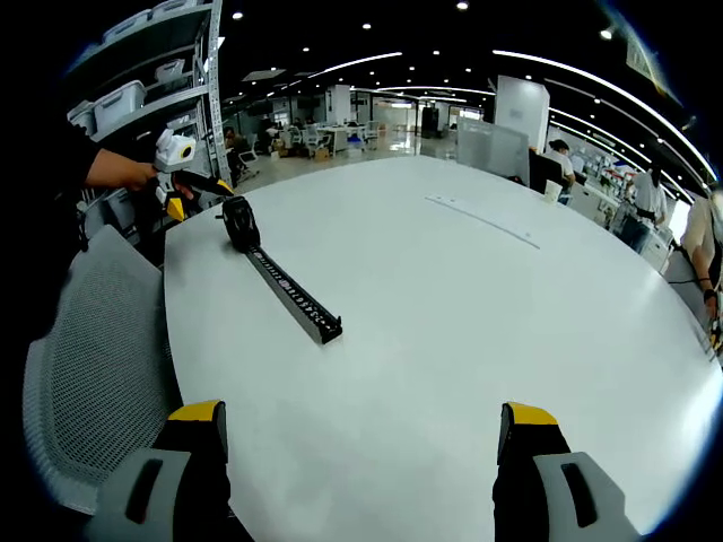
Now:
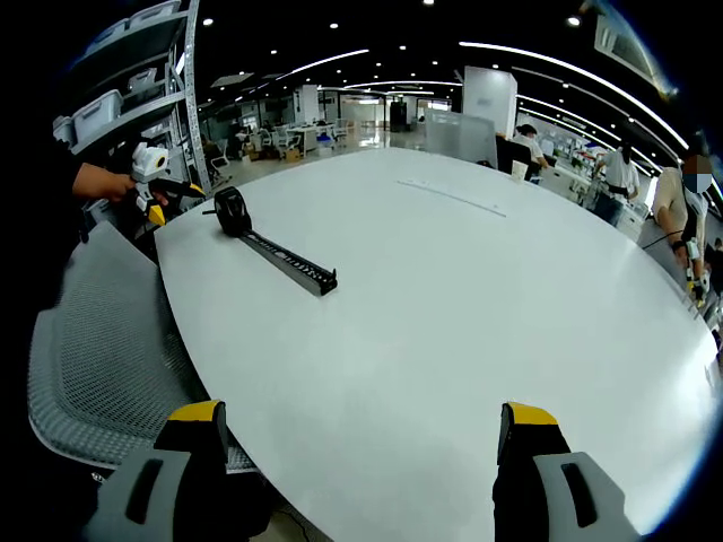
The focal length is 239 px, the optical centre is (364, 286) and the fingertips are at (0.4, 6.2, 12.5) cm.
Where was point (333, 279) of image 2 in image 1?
[338, 326]
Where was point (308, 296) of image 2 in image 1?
[309, 341]
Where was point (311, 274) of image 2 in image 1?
[313, 317]
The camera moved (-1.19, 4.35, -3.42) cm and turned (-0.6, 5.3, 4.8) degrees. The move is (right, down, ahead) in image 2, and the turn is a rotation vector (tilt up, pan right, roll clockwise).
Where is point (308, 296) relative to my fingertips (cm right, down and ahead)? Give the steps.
Same point in image 1: (309, 341)
Lens distortion: small
Corrected for the turn = (309, 341) rotated by (0.6, -5.3, -4.8) degrees = (290, 345)
Parallax in y = 345 - 296 = 49 px
Pixels from centre = 345 - 286 = 59 px
Depth = (focal length × move down - pixels from centre × move ahead) / parallax = (239 × 4.35 - 59 × (-3.42)) / 49 = (1039.65 - (-201.78)) / 49 = 1241.43 / 49 = 25.3 cm
Right of the camera = (x - centre x) × depth / focal length = (308 - 364) × 25.3 / 239 = -5.9 cm
Down from the camera = (y - centre y) × depth / focal length = (296 - 286) × 25.3 / 239 = 1.1 cm
From the fingertips = (right, down, depth) - fingertips = (-5.9, 1.1, 25.3) - (0.4, 6.2, 12.5) = (-6.3, -5.1, 12.8) cm
Between the fingers? no
